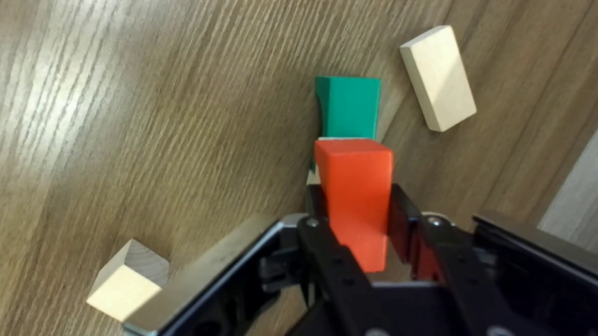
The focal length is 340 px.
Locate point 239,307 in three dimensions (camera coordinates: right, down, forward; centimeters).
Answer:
(-1.9, 4.2, 10.6)

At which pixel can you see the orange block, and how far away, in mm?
(359,205), 158 mm

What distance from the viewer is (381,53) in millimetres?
214

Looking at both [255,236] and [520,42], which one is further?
[520,42]

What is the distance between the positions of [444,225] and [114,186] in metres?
0.18

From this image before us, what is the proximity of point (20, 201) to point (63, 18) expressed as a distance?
104 mm

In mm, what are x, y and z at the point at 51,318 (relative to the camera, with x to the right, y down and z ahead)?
(-158, 95, 218)

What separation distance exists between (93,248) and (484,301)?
8.46 inches

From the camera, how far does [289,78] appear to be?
0.21m

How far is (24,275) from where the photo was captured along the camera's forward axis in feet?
0.68

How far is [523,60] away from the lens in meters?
0.24

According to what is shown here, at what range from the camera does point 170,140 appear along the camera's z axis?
7.92 inches

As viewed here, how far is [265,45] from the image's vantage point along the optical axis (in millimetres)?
198

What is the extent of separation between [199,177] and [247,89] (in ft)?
0.20

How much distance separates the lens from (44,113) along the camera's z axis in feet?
0.60

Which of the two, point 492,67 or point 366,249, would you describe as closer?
point 366,249

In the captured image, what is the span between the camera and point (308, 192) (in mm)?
168

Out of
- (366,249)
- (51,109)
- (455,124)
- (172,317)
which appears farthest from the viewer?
(455,124)

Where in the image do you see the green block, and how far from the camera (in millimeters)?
(352, 107), 188 millimeters
